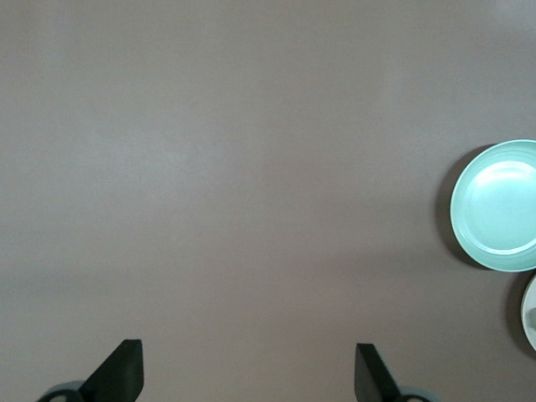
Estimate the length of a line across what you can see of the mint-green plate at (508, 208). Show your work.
Physical span: about 19.7 cm
Endpoints: (508, 141), (508, 270)
Span in pixels = 270 - 141 = 129 px
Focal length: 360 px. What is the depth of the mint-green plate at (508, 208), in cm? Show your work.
Distance = focal length * physical span / span in pixels = 360 * 19.7 / 129 = 55.0 cm
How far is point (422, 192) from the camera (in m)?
0.561
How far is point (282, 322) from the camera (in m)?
0.589
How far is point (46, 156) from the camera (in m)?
0.564
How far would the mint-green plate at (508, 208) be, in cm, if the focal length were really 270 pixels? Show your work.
Distance = focal length * physical span / span in pixels = 270 * 19.7 / 129 = 41.2 cm
